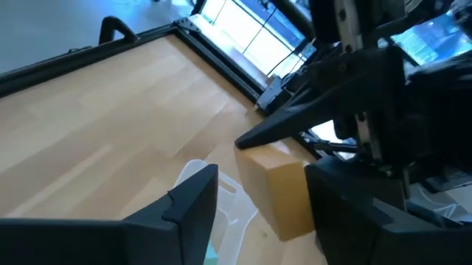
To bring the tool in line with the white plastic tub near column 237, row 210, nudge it left.
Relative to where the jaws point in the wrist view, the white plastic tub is 24.0 cm down.
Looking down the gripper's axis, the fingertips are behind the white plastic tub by 28.7 cm.
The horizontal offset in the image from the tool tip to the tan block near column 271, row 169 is 0.3 cm to the right.
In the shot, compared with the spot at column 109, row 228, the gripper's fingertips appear higher.
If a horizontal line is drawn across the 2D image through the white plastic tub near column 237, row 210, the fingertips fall above it.
